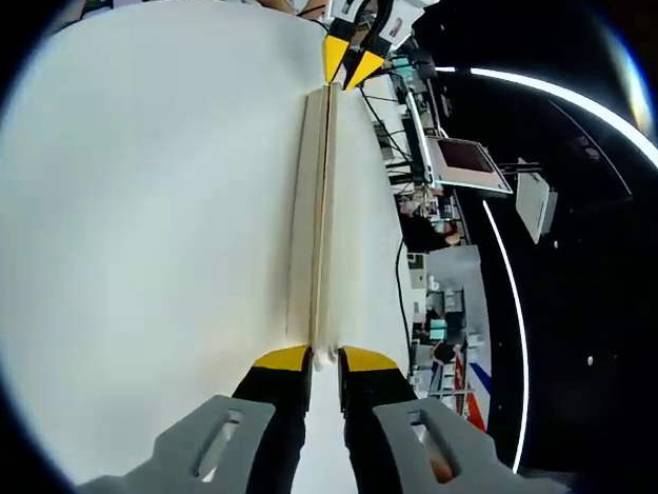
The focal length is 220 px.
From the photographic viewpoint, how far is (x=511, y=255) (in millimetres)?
3284

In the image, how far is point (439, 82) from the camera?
3255mm

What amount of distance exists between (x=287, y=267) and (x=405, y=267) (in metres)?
0.697

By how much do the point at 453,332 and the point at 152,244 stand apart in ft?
13.708

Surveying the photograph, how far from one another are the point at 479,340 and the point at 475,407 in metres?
1.585

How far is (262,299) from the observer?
0.395 feet

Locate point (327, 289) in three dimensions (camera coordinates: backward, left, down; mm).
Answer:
(-128, 1, 25)

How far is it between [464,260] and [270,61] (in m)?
5.564

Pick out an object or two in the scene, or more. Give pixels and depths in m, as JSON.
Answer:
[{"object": "table", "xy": [150, 228], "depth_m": 0.064}, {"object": "case", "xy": [320, 205], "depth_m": 0.147}]

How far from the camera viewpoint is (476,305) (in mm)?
4290

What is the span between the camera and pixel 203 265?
87 mm

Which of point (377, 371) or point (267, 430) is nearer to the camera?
point (267, 430)

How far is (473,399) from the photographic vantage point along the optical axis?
3.129 metres

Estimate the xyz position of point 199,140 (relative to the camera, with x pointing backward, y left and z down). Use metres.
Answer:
(-0.085, 0.062, -0.051)

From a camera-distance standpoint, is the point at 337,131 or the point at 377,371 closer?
the point at 377,371

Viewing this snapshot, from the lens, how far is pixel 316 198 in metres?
0.151

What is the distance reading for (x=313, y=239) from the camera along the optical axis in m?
0.143

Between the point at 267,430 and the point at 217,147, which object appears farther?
the point at 217,147
